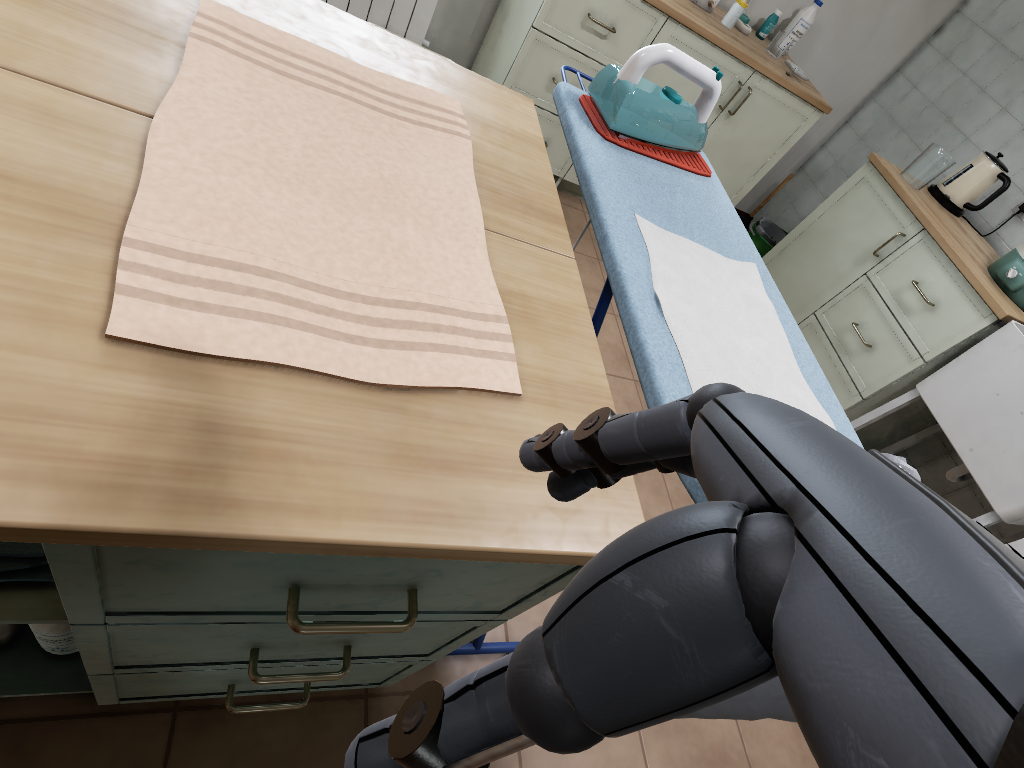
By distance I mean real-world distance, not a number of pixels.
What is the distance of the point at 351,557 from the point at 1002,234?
2966mm

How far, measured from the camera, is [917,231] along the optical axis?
2.089 meters

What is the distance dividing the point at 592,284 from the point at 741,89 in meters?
1.000

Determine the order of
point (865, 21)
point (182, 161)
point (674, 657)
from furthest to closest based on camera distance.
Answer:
1. point (865, 21)
2. point (182, 161)
3. point (674, 657)

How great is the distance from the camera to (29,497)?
321 millimetres

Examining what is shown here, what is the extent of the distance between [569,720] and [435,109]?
831 millimetres

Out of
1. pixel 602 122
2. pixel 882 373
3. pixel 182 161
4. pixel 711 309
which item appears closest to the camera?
pixel 182 161

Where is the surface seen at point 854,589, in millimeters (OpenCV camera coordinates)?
(37, 22, 61)

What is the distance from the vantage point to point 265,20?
71.3cm

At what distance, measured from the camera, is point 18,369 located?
0.355m

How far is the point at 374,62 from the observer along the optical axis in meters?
0.783

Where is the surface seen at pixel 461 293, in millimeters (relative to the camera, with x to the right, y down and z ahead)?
(-53, -95, 590)

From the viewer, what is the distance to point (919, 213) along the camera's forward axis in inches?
81.96

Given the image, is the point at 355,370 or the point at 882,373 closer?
the point at 355,370

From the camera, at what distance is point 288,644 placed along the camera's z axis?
69.1 centimetres

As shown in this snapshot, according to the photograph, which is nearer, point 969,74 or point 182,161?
point 182,161

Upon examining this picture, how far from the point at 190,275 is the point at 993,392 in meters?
2.216

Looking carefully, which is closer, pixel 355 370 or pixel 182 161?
pixel 355 370

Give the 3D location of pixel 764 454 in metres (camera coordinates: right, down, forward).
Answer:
(0.039, 0.011, 0.087)

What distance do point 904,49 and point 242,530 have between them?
3670 millimetres

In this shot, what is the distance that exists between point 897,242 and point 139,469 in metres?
2.552

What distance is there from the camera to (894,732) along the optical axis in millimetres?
51

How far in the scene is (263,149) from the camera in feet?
1.873
